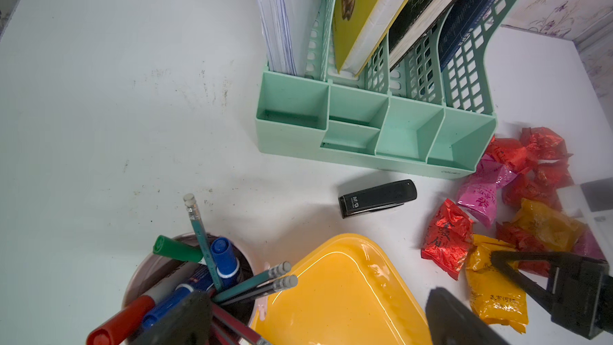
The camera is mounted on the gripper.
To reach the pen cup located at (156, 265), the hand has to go left.
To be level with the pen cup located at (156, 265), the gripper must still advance 2.9 in.
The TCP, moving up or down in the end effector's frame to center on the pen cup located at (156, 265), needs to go 2.6 in down.
